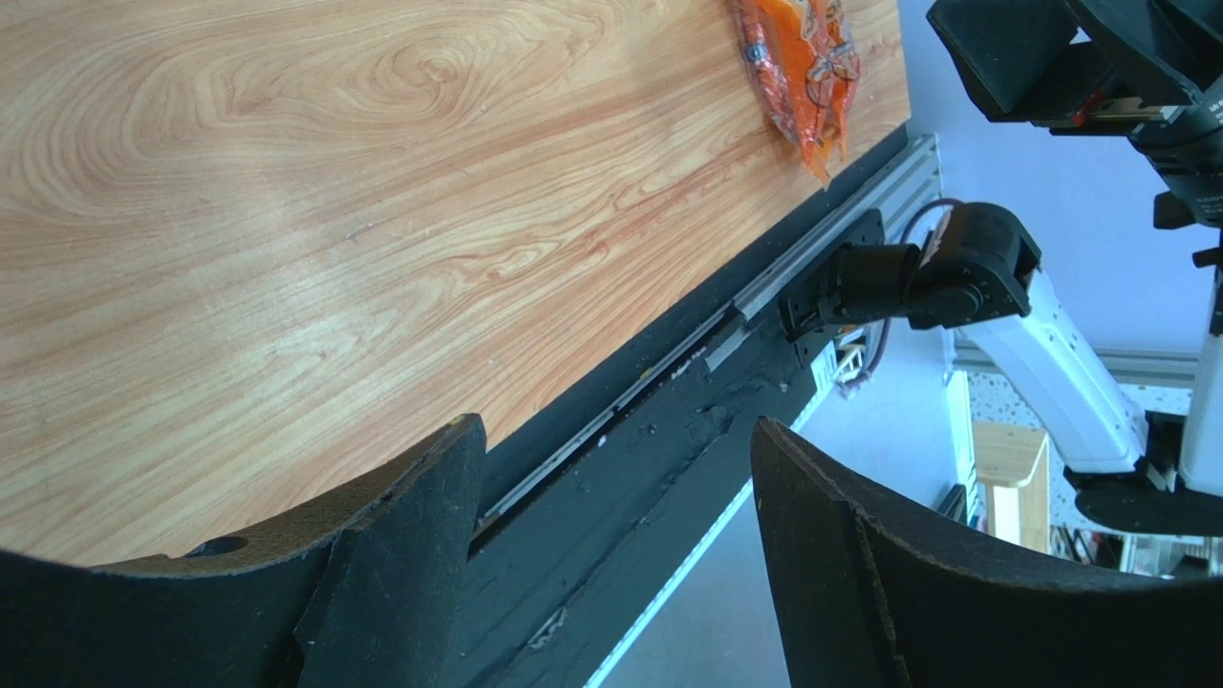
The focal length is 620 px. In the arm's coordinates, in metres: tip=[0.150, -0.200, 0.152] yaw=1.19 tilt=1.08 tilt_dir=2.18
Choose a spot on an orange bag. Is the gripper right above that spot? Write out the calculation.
Orange bag: at (800, 53)
Going straight down, the gripper lands at: (359, 382)
Error right in the picture ≈ 0.279 m
Error up in the picture ≈ 0.207 m
Picture right, in the arm's axes = (cos(yaw), sin(yaw)) = (cos(1.19), sin(1.19)) = (0.372, 0.928)
Picture up, in the arm's axes = (-sin(yaw), cos(yaw)) = (-0.928, 0.372)
Move = error right × picture right + error up × picture up = 0.279 × (0.372, 0.928) + 0.207 × (-0.928, 0.372) = (-0.088, 0.336) m
Goal = tip + move = (0.150, -0.200) + (-0.088, 0.336) = (0.062, 0.136) m
Distance to move = √((-0.088)² + 0.336²) = 0.347 m
Lined up (within 0.02 m)? 0.347 ≥ 0.02, so no
